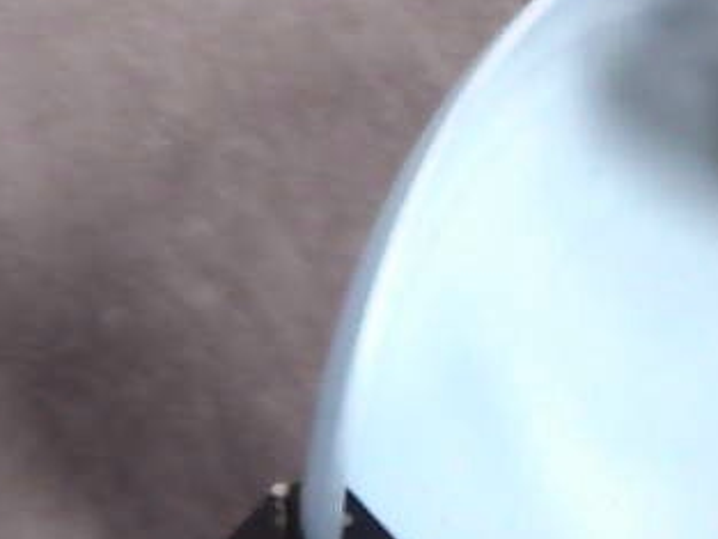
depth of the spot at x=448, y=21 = 39 cm
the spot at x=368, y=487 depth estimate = 14 cm
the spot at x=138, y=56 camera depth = 33 cm
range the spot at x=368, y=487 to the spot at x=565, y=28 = 8 cm
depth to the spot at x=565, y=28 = 16 cm
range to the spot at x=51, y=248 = 29 cm
